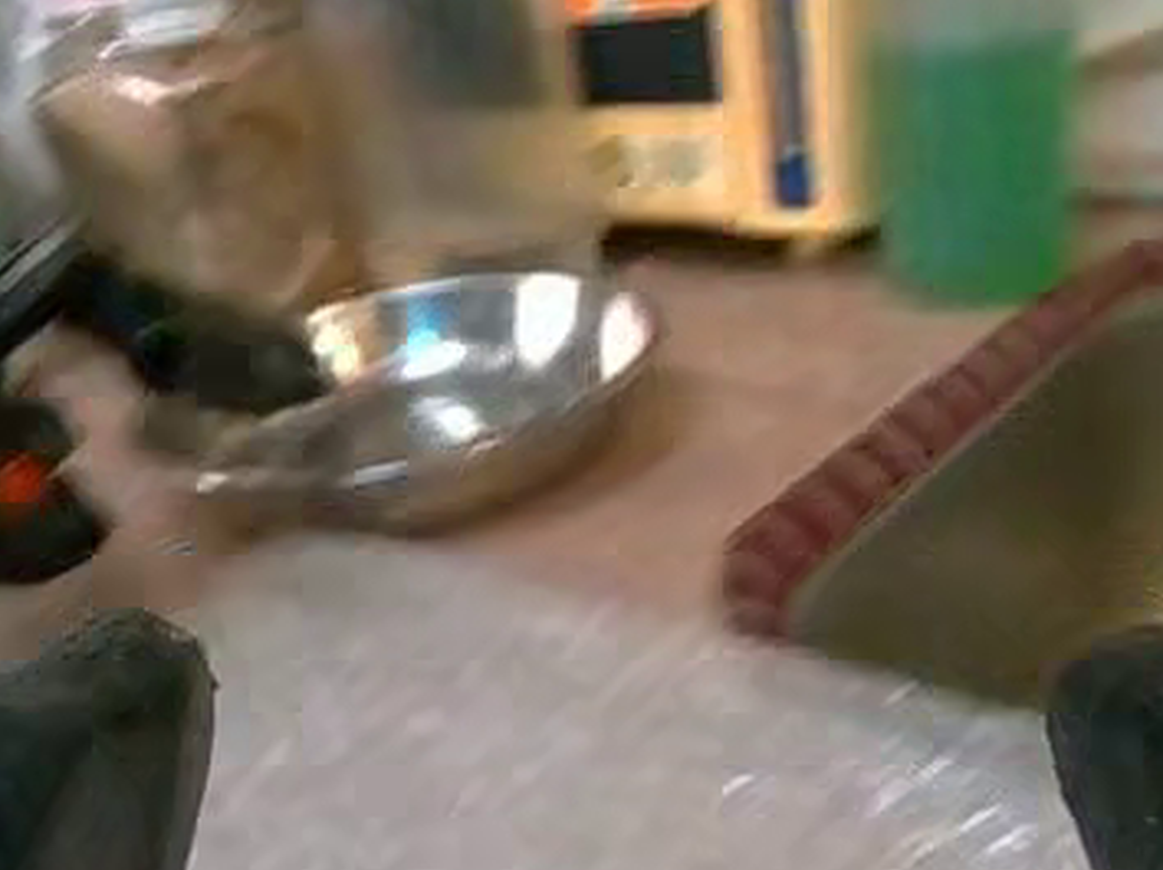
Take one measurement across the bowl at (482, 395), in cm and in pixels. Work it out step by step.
Physical span: about 12.4 cm
Endpoints: (210, 450), (648, 362)
Span in the image = sqrt((648 - 210)^2 + (450 - 362)^2) = 447 px
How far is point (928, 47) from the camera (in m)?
0.40
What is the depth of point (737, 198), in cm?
47.7
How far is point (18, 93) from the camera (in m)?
0.55
